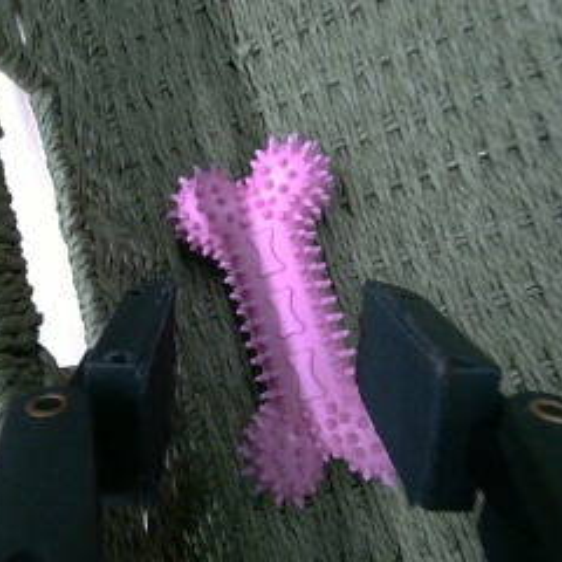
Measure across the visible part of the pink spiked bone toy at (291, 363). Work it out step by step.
True size ~ 10.0 cm
Opposite edges: (247, 178), (319, 481)
Apparent size = sqrt((319 - 247)**2 + (481 - 178)**2) = 311 px
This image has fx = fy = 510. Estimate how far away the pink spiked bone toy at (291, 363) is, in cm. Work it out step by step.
Depth = focal length * true size / apparent size = 510 * 10.0 / 311 = 16.4 cm
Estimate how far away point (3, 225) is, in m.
0.098
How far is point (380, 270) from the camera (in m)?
0.186
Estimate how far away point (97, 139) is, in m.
0.181
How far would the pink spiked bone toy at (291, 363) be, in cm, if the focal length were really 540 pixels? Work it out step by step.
Depth = focal length * true size / apparent size = 540 * 10.0 / 311 = 17.4 cm
